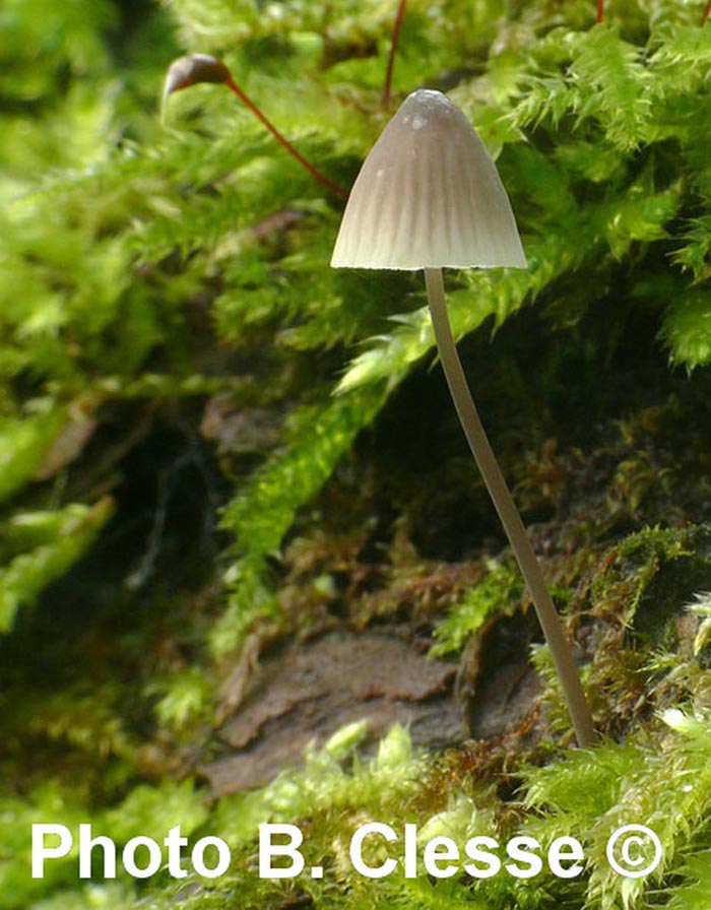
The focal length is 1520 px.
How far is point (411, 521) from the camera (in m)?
0.123
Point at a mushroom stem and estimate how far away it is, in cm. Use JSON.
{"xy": [506, 512], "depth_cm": 8.9}
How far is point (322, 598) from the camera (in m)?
0.125
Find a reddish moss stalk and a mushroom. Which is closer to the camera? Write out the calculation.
Reddish moss stalk: at (283, 139), depth ≈ 11.9 cm
Mushroom: at (438, 232), depth ≈ 8.3 cm
Comparison: 8.3 < 11.9
Answer: mushroom
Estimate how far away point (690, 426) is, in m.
0.107
